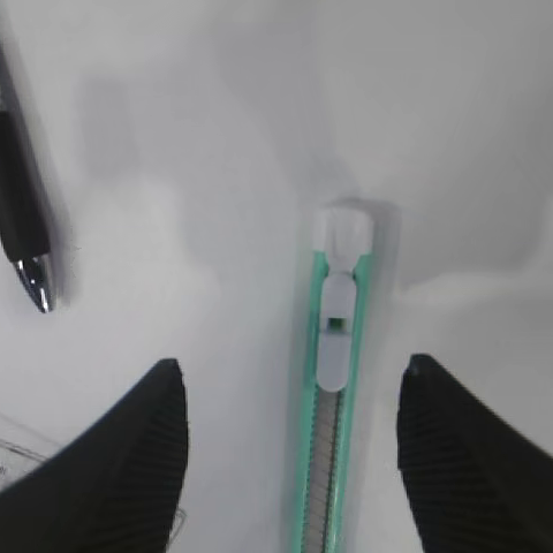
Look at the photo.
Please state the horizontal and vertical adjustment that aligns the gripper's axis with the green utility knife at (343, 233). Give it in mm. Leave out the unit. Count right and up as positive.
=> (15, 18)
What forward distance along the tool axis separates the fingertips from the green utility knife in mm? Leave out the unit.
=> 35
